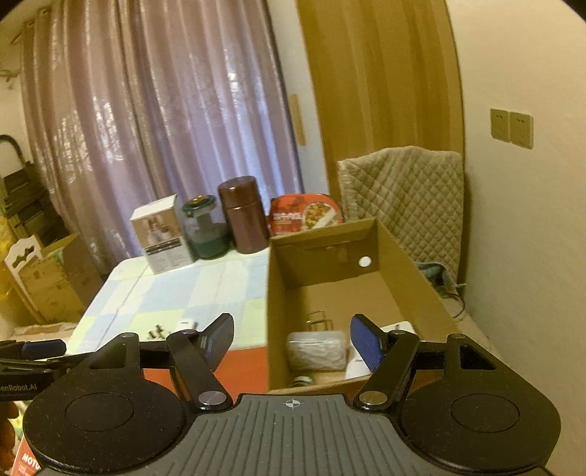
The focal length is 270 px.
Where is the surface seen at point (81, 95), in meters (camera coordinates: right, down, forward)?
(-1.327, -1.002, 1.124)

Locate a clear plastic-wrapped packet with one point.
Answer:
(316, 349)

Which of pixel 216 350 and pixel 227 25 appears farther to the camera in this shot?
pixel 227 25

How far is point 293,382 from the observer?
1.220 ft

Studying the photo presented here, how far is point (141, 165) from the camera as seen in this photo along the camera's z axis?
1435 mm

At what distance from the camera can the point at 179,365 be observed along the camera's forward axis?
71 mm

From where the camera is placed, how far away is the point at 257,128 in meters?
1.422

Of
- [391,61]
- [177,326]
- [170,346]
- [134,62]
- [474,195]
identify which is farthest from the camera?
[134,62]

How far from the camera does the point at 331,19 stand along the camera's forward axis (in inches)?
21.34

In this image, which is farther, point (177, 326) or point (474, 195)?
point (474, 195)

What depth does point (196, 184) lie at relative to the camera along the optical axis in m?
1.556

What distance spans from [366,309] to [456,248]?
1.817 feet

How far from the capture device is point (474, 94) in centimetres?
60.4

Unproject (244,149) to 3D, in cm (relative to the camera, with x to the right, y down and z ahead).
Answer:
(-27.0, -58.7, 145.0)

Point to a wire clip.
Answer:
(319, 319)

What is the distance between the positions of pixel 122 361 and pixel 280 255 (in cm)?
47.0

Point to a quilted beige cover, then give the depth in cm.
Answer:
(403, 197), 75.7 cm

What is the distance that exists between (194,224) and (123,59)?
1333 mm

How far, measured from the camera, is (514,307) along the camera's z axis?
25.37 inches

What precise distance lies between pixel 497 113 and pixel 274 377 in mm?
850
